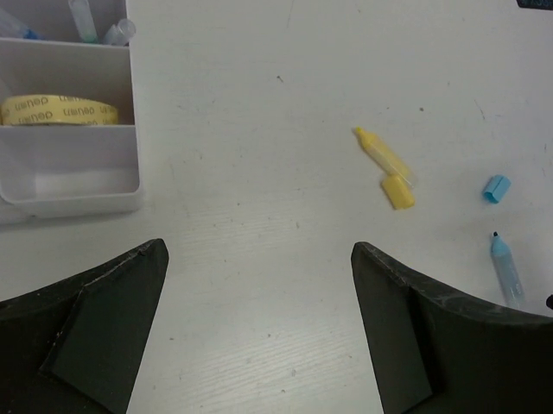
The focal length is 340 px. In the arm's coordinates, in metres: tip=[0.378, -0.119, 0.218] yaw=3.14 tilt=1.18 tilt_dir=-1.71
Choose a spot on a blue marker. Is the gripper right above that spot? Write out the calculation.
Blue marker: at (507, 275)
Where the gripper would land: (200, 278)
Gap right in the image ~ 0.393 m
Gap up in the image ~ 0.013 m
Image right, in the arm's axes = (cos(yaw), sin(yaw)) = (cos(3.14), sin(3.14)) = (-1.000, 0.002)
Image up, in the arm's axes = (-sin(yaw), cos(yaw)) = (-0.002, -1.000)
Move = gap right * image right + gap up * image up = 0.393 * (-1.000, 0.002) + 0.013 * (-0.002, -1.000) = (-0.393, -0.012) m
Target = tip + move = (0.378, -0.119) + (-0.393, -0.012) = (-0.015, -0.131) m
Length of the move = sqrt((-0.393)**2 + (-0.012)**2) = 0.393 m
Lined up (within 0.02 m)? 0.393 >= 0.02, so no
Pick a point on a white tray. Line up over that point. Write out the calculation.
White tray: at (60, 172)
Where the gripper would land: (200, 278)
Gap right in the image ~ -0.134 m
Gap up in the image ~ 0.092 m
Image right, in the arm's axes = (cos(yaw), sin(yaw)) = (cos(3.14), sin(3.14)) = (-1.000, 0.002)
Image up, in the arm's axes = (-sin(yaw), cos(yaw)) = (-0.002, -1.000)
Move = gap right * image right + gap up * image up = -0.134 * (-1.000, 0.002) + 0.092 * (-0.002, -1.000) = (0.134, -0.092) m
Target = tip + move = (0.378, -0.119) + (0.134, -0.092) = (0.512, -0.211) m
Length of the move = sqrt(0.134**2 + (-0.092)**2) = 0.163 m
Lined up to begin with (within 0.02 m)? 0.163 >= 0.02, so no
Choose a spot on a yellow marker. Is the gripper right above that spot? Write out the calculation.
Yellow marker: at (390, 163)
Where the gripper would land: (200, 278)
Gap right in the image ~ 0.220 m
Gap up in the image ~ 0.143 m
Image right, in the arm's axes = (cos(yaw), sin(yaw)) = (cos(3.14), sin(3.14)) = (-1.000, 0.002)
Image up, in the arm's axes = (-sin(yaw), cos(yaw)) = (-0.002, -1.000)
Move = gap right * image right + gap up * image up = 0.220 * (-1.000, 0.002) + 0.143 * (-0.002, -1.000) = (-0.220, -0.143) m
Target = tip + move = (0.378, -0.119) + (-0.220, -0.143) = (0.158, -0.262) m
Length of the move = sqrt((-0.220)**2 + (-0.143)**2) = 0.262 m
Lined up (within 0.02 m)? 0.262 >= 0.02, so no
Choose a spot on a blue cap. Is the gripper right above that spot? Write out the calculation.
Blue cap: at (498, 185)
Where the gripper would land: (200, 278)
Gap right in the image ~ 0.390 m
Gap up in the image ~ 0.133 m
Image right, in the arm's axes = (cos(yaw), sin(yaw)) = (cos(3.14), sin(3.14)) = (-1.000, 0.002)
Image up, in the arm's axes = (-sin(yaw), cos(yaw)) = (-0.002, -1.000)
Move = gap right * image right + gap up * image up = 0.390 * (-1.000, 0.002) + 0.133 * (-0.002, -1.000) = (-0.390, -0.132) m
Target = tip + move = (0.378, -0.119) + (-0.390, -0.132) = (-0.012, -0.251) m
Length of the move = sqrt((-0.390)**2 + (-0.132)**2) = 0.412 m
Lined up (within 0.02 m)? 0.412 >= 0.02, so no
